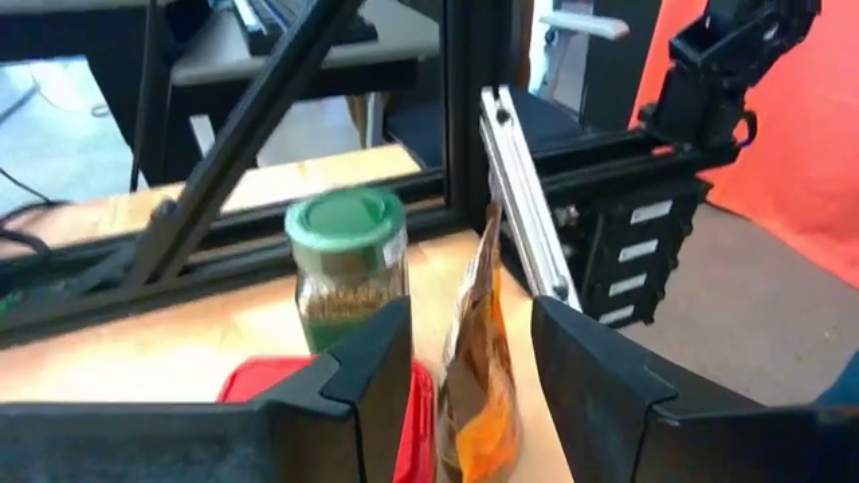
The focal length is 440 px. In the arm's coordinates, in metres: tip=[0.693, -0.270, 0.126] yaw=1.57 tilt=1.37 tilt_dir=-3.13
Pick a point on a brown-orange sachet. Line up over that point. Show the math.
Brown-orange sachet: at (473, 352)
Where the gripper would land: (473, 447)
Error right in the picture ≈ 0.001 m
Error up in the picture ≈ 0.012 m
Picture right, in the arm's axes = (cos(yaw), sin(yaw)) = (cos(1.57), sin(1.57)) = (0.001, 1.000)
Picture up, in the arm's axes = (-sin(yaw), cos(yaw)) = (-1.000, 0.001)
Move = error right · picture right + error up · picture up = 0.001 · (0.001, 1.000) + 0.012 · (-1.000, 0.001) = (-0.012, 0.001) m
Goal = tip + move = (0.693, -0.270) + (-0.012, 0.001) = (0.681, -0.269) m
Distance to move = √((-0.012)² + 0.001²) = 0.012 m
Lined up already (within 0.02 m)? 0.012 < 0.02, so yes
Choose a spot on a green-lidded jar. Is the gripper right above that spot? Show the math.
Green-lidded jar: at (350, 262)
Where the gripper would land: (473, 447)
Error right in the picture ≈ -0.040 m
Error up in the picture ≈ 0.044 m
Picture right, in the arm's axes = (cos(yaw), sin(yaw)) = (cos(1.57), sin(1.57)) = (0.001, 1.000)
Picture up, in the arm's axes = (-sin(yaw), cos(yaw)) = (-1.000, 0.001)
Move = error right · picture right + error up · picture up = -0.040 · (0.001, 1.000) + 0.044 · (-1.000, 0.001) = (-0.044, -0.040) m
Goal = tip + move = (0.693, -0.270) + (-0.044, -0.040) = (0.649, -0.310) m
Distance to move = √((-0.044)² + (-0.040)²) = 0.059 m
Lined up (within 0.02 m)? 0.059 ≥ 0.02, so no
